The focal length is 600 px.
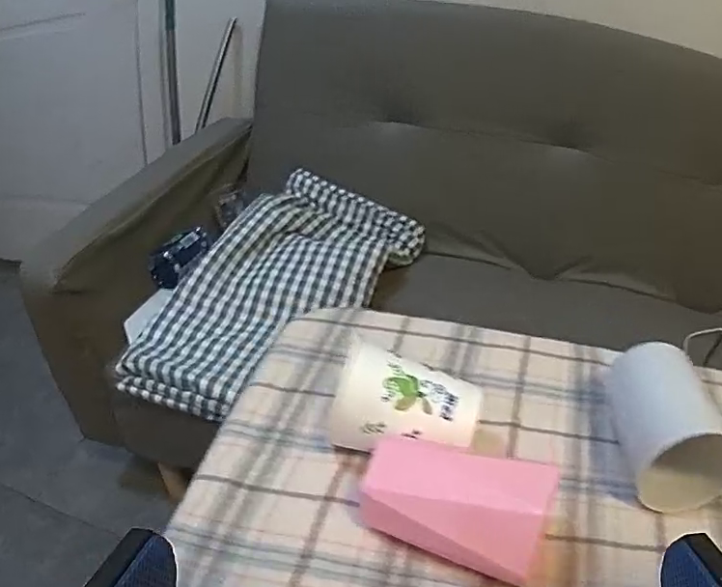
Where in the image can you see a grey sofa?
(536, 159)

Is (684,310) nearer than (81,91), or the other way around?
(684,310)

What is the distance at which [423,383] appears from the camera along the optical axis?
1.113 ft

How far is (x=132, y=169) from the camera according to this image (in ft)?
4.599

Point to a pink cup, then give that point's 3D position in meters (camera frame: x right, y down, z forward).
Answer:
[463, 509], at (0.049, 0.104, 0.270)

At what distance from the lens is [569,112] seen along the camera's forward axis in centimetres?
93.3

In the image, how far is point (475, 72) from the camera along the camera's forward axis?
961 mm

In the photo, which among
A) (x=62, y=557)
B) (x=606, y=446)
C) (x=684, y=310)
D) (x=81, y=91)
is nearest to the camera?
(x=606, y=446)

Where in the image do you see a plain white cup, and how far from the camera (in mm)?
(671, 425), 306 mm

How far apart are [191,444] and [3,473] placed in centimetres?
53.8

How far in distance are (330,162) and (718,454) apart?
2.883 ft

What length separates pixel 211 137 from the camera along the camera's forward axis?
3.639 feet

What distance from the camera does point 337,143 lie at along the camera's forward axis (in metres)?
1.064

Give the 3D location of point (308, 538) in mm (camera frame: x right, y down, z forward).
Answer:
(-31, 134, 309)

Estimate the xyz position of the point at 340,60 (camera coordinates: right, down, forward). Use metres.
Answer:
(-0.044, -0.423, 1.021)

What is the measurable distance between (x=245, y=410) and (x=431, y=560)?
0.554ft

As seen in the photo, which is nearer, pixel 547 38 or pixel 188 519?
pixel 188 519

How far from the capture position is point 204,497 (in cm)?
33.0

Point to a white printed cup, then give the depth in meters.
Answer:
(405,401), 0.332 meters

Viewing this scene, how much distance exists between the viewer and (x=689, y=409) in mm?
311

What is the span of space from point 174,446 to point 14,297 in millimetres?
1067

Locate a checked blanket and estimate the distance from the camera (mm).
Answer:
(275, 285), 848 mm
